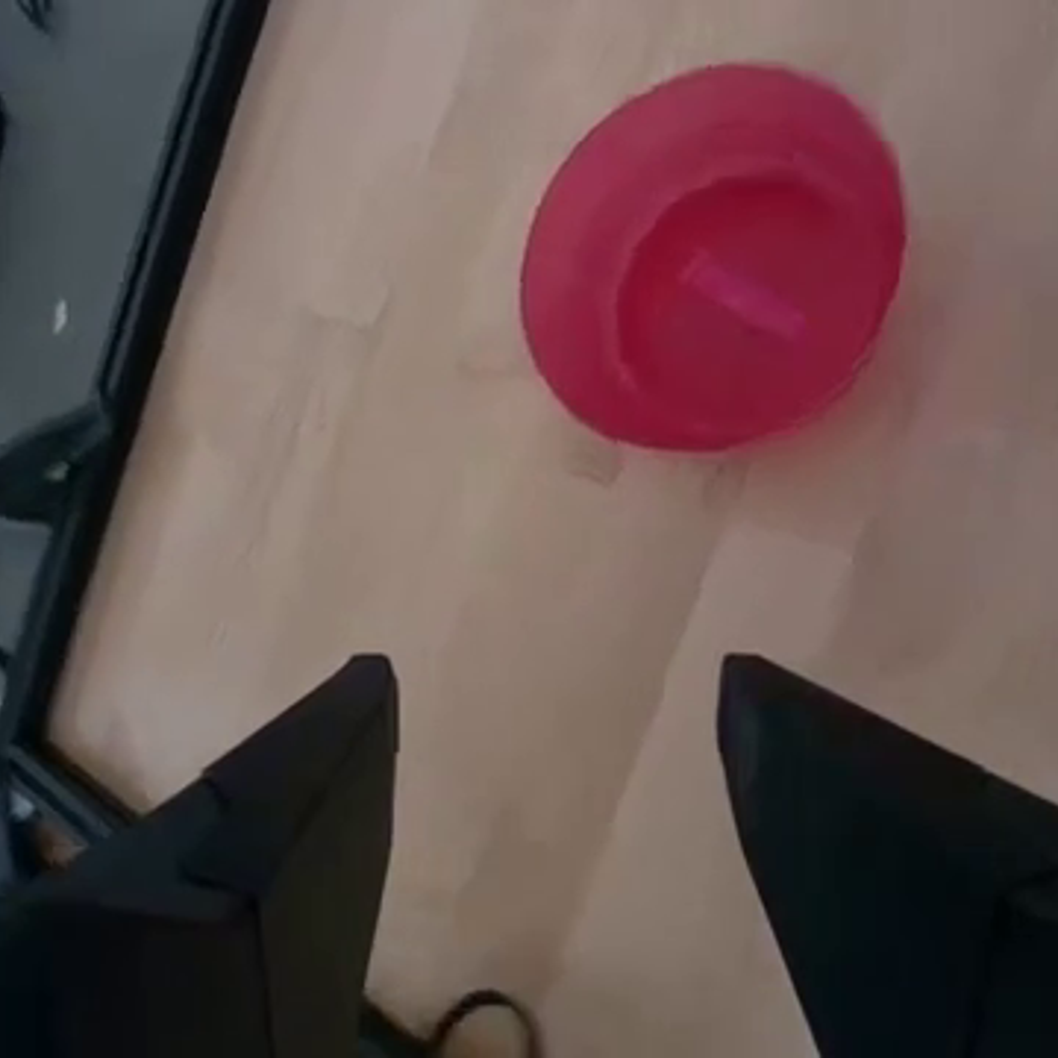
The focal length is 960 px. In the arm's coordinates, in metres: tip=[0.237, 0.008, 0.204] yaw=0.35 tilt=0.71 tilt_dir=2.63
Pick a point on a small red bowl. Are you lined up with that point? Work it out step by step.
Small red bowl: at (715, 263)
Spot straight below the gripper: (857, 702)
Error right in the picture ≈ -0.035 m
Error up in the picture ≈ 0.147 m
Picture right, in the arm's axes = (cos(yaw), sin(yaw)) = (cos(0.35), sin(0.35)) = (0.939, 0.343)
Picture up, in the arm's axes = (-sin(yaw), cos(yaw)) = (-0.343, 0.939)
Move = error right · picture right + error up · picture up = -0.035 · (0.939, 0.343) + 0.147 · (-0.343, 0.939) = (-0.083, 0.126) m
Target = tip + move = (0.237, 0.008) + (-0.083, 0.126) = (0.154, 0.134) m
Distance to move = √((-0.083)² + 0.126²) = 0.151 m
Lined up (within 0.02 m)? 0.151 ≥ 0.02, so no
